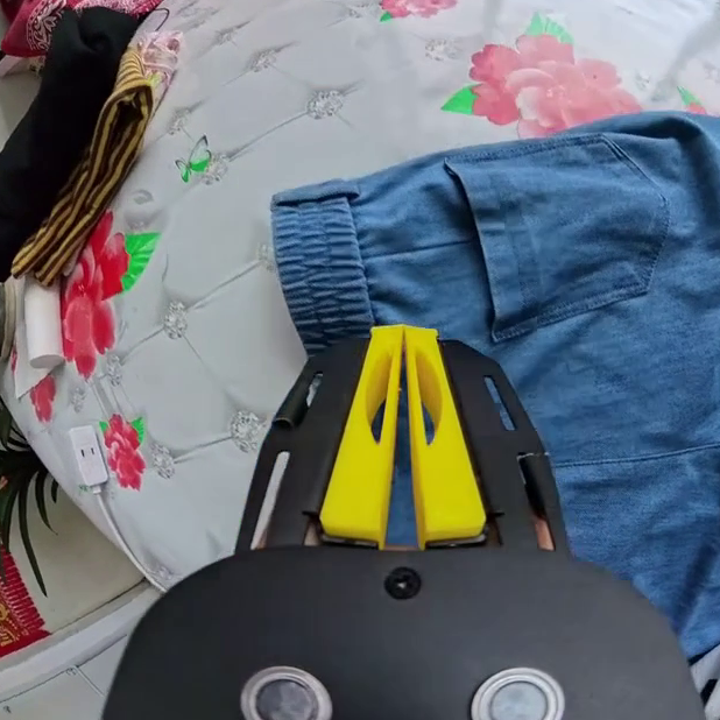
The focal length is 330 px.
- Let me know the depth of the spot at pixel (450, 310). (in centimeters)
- 16.6 centimeters.
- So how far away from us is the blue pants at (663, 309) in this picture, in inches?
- 5.4 inches.
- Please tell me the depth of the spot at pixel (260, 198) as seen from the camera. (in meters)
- 0.219 meters.
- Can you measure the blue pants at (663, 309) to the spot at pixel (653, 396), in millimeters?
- 53 millimeters.
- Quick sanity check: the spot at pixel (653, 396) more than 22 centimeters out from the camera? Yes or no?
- No.
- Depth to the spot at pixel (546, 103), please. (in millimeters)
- 155 millimeters.
